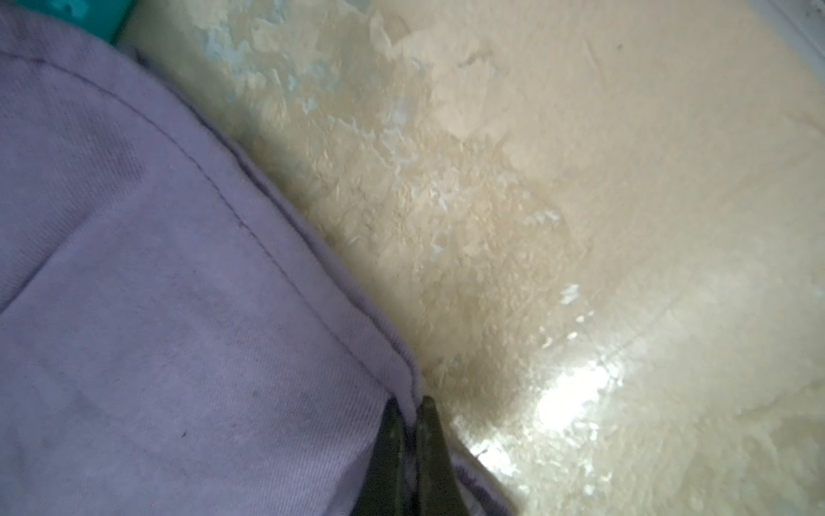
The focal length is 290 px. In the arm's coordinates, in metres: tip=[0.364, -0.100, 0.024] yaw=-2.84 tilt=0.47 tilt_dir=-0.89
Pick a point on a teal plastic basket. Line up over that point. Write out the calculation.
Teal plastic basket: pixel (96, 22)
Going straight down, the gripper lands at: (414, 406)
Error right in the picture ≈ -0.111 m
Error up in the picture ≈ 0.127 m
Picture right, in the arm's axes = (cos(yaw), sin(yaw)) = (cos(-2.84), sin(-2.84)) = (-0.955, -0.297)
Picture up, in the arm's axes = (-sin(yaw), cos(yaw)) = (0.297, -0.955)
Move = error right · picture right + error up · picture up = -0.111 · (-0.955, -0.297) + 0.127 · (0.297, -0.955) = (0.144, -0.088) m
Target = tip + move = (0.364, -0.100) + (0.144, -0.088) = (0.508, -0.188) m
Length of the move = √(0.144² + (-0.088)²) = 0.169 m
Lined up to begin with (within 0.02 m)? 0.169 ≥ 0.02, so no
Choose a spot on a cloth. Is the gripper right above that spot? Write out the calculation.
Cloth: pixel (204, 364)
Going straight down, the gripper lands at: (414, 406)
Error right in the picture ≈ -0.073 m
Error up in the picture ≈ 0.014 m
Picture right, in the arm's axes = (cos(yaw), sin(yaw)) = (cos(-2.84), sin(-2.84)) = (-0.955, -0.297)
Picture up, in the arm's axes = (-sin(yaw), cos(yaw)) = (0.297, -0.955)
Move = error right · picture right + error up · picture up = -0.073 · (-0.955, -0.297) + 0.014 · (0.297, -0.955) = (0.074, 0.008) m
Target = tip + move = (0.364, -0.100) + (0.074, 0.008) = (0.438, -0.092) m
Length of the move = √(0.074² + 0.008²) = 0.074 m
Lined up (within 0.02 m)? 0.074 ≥ 0.02, so no
